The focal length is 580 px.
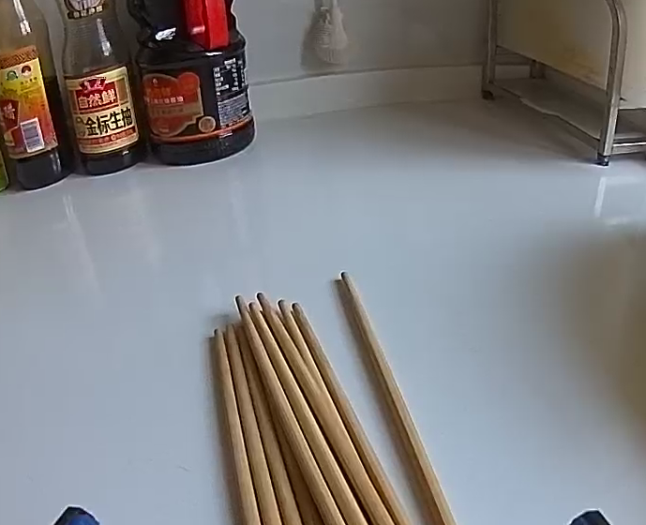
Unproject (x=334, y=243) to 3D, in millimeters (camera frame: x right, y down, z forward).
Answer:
(7, -13, 372)

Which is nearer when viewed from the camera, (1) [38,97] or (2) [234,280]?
(2) [234,280]

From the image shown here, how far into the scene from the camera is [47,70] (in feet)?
1.535

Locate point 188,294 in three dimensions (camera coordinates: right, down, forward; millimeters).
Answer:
(-79, 18, 333)

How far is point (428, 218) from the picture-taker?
0.395m

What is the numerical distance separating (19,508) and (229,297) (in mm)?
167

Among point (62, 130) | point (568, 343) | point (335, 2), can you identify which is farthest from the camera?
point (335, 2)

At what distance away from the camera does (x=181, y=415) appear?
0.250 meters

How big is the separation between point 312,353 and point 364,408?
1.64 inches

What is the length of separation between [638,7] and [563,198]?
18.5 centimetres

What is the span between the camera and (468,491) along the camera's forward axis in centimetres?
20.7

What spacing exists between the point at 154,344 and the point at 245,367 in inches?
2.37

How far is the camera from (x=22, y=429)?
24.6 centimetres

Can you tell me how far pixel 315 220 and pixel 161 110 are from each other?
192 millimetres

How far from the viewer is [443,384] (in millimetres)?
258

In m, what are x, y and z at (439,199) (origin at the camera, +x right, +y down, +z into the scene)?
(0.086, -0.048, 0.421)

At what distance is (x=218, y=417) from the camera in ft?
0.816

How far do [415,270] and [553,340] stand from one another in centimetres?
9.5

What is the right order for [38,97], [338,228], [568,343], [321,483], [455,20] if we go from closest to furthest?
[321,483] < [568,343] < [338,228] < [38,97] < [455,20]

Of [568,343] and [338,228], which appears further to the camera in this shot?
[338,228]

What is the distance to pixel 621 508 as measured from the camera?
0.626 ft

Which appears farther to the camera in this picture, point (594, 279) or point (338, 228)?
point (338, 228)

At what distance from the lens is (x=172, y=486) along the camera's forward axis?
0.217m
